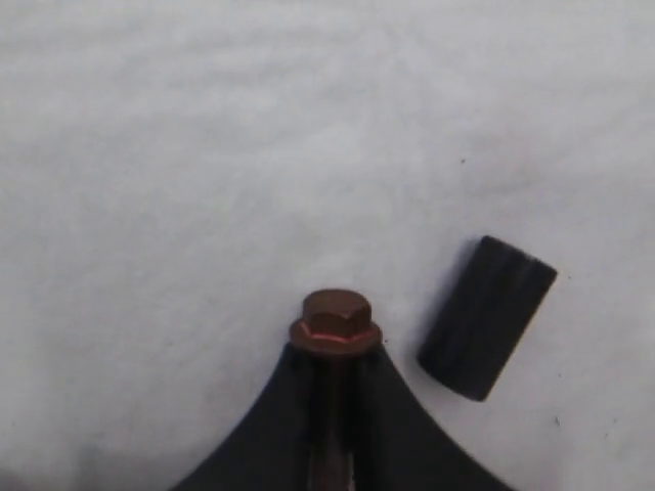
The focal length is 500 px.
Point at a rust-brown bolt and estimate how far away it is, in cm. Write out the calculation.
Position in the image: (335, 325)
Endpoints: (293, 323), (375, 323)
Apparent span = 375 - 293 = 82 px
True span ≈ 1.9 cm
Depth = focal length × true span / apparent span = 500 × 1.9 / 82 = 11.6 cm
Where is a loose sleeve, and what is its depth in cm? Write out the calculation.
Position in the image: (486, 318)
Endpoints: (443, 384), (521, 251)
Apparent span = √((521 - 443)² + (384 - 251)²) = 154 px
True span ≈ 3.5 cm
Depth = focal length × true span / apparent span = 500 × 3.5 / 154 = 11.4 cm
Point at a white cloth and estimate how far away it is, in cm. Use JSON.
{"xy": [206, 153], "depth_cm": 10.9}
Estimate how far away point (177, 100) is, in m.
0.11
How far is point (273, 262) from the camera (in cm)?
11.5
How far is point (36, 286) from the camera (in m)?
0.11
